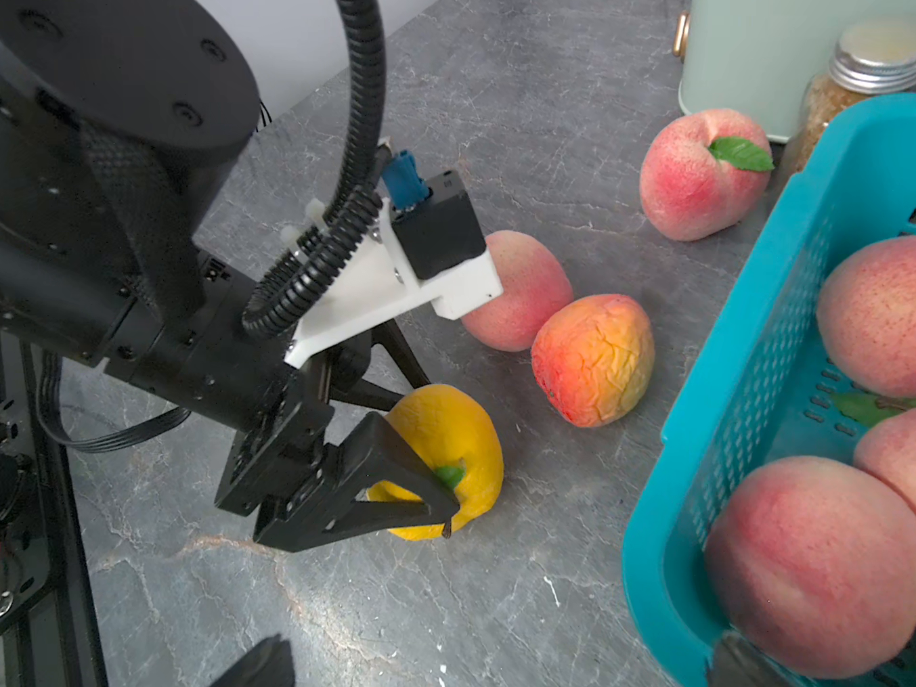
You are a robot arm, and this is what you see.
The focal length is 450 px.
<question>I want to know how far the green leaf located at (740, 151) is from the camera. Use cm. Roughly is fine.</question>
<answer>27 cm</answer>
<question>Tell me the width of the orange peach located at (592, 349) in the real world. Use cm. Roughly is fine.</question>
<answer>7 cm</answer>
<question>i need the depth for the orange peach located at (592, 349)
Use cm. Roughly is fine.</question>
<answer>24 cm</answer>
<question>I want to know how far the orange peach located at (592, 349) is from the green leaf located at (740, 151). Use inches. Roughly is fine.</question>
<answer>6 in</answer>
